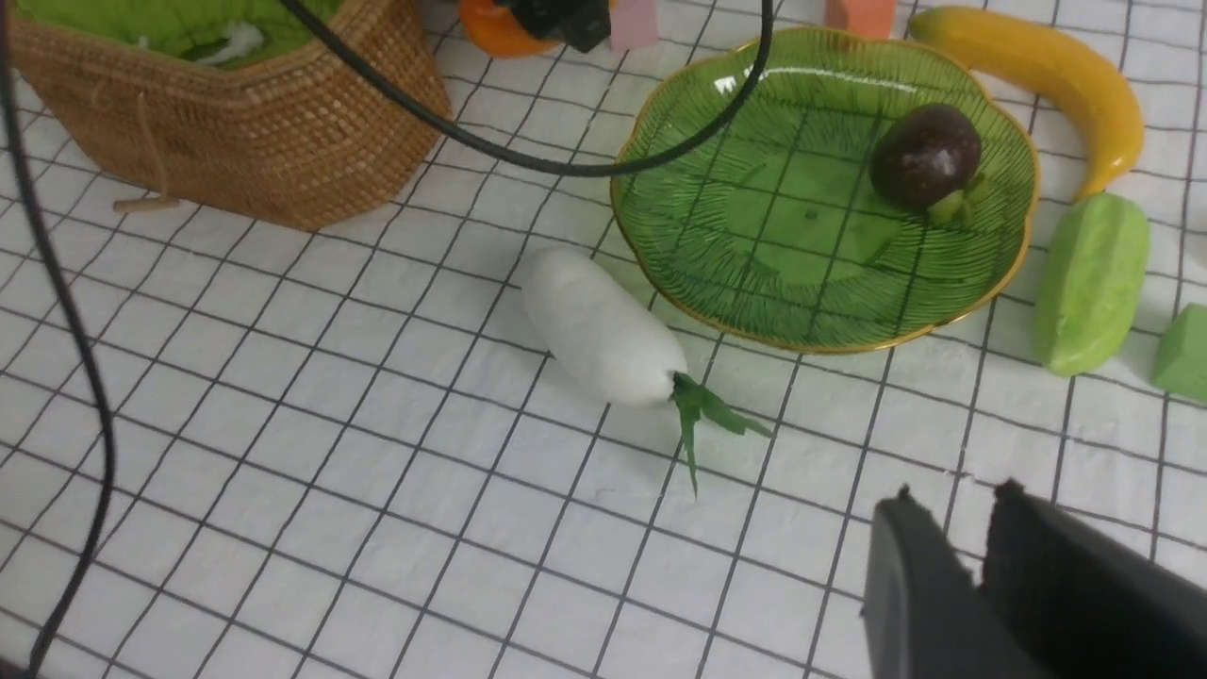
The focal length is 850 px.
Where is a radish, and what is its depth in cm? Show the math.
Pixel: (604, 326)
Edge pixels: (600, 397), (667, 326)
Apparent size = sqrt((667 - 600)^2 + (397 - 326)^2) = 98 px
Real size ≈ 5.3 cm
Depth = focal length * real size / apparent size = 850 * 5.3 / 98 = 46.0 cm
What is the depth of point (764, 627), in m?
0.42
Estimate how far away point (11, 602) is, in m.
0.47
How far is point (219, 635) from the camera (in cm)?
44.8
